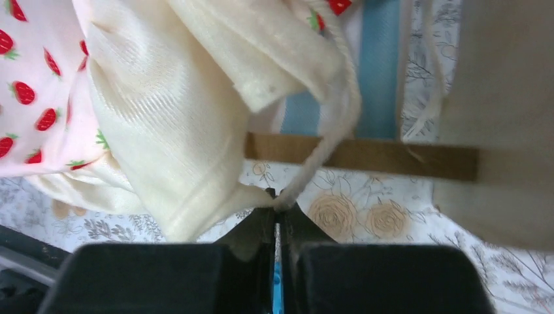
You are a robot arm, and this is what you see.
Q1. Can you measure the spot at pixel (147, 77) to the spot at pixel (111, 41)?
Options: 1.9 cm | 3.0 cm
A1. 1.9 cm

Q2. Is the spot at pixel (403, 234) less than 10 cm from the camera?
Options: No | Yes
A2. No

Q3. Depth to the spot at pixel (432, 45), please.
Options: 12.8 cm | 21.0 cm
A3. 21.0 cm

Q4. Does the spot at pixel (147, 77) appear deeper in the image than the spot at pixel (36, 299)?
Options: Yes | No
A4. No

Q5. Give me the depth of the spot at pixel (296, 32).
Options: 15.8 cm | 3.7 cm | 9.7 cm | 6.0 cm
A5. 9.7 cm

